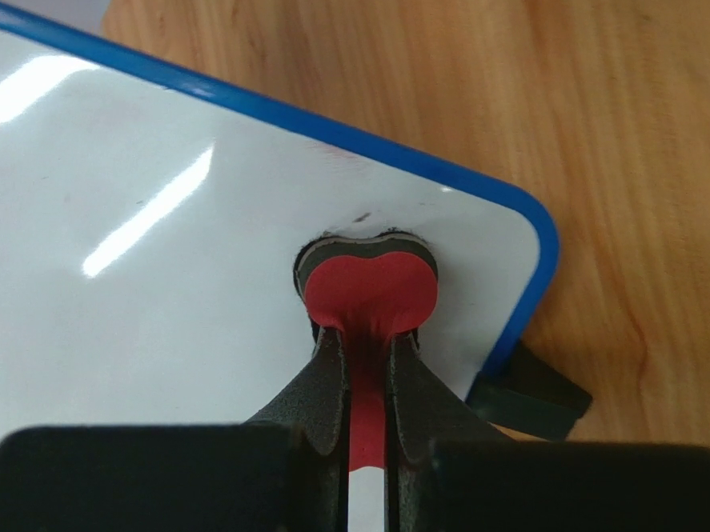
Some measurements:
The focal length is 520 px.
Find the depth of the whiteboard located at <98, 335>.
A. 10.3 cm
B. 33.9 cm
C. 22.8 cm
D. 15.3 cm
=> D
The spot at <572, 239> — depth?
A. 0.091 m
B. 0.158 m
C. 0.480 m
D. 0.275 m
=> B
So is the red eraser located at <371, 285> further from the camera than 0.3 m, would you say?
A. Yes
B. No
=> B
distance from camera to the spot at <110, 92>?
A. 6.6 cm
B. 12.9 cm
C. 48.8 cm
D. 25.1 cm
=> B
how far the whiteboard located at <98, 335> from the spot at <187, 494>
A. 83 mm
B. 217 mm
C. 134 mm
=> C
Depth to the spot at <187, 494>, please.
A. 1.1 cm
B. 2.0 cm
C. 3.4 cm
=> C
